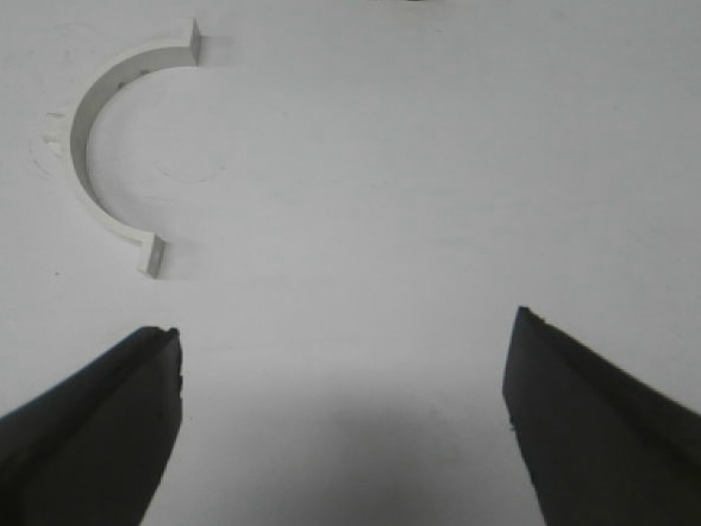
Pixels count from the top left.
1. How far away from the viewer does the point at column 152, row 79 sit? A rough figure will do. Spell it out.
Thirty-five centimetres
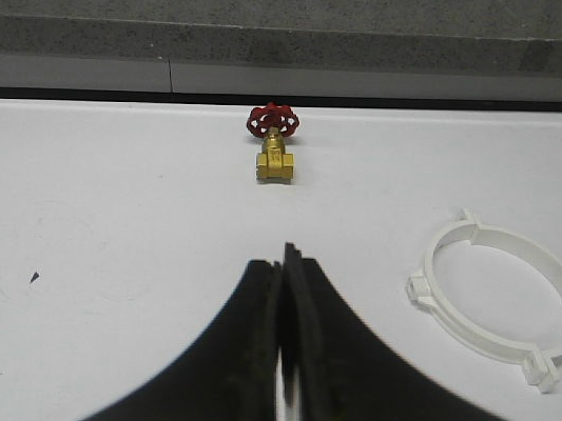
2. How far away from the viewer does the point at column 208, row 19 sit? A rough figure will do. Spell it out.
Fifty centimetres
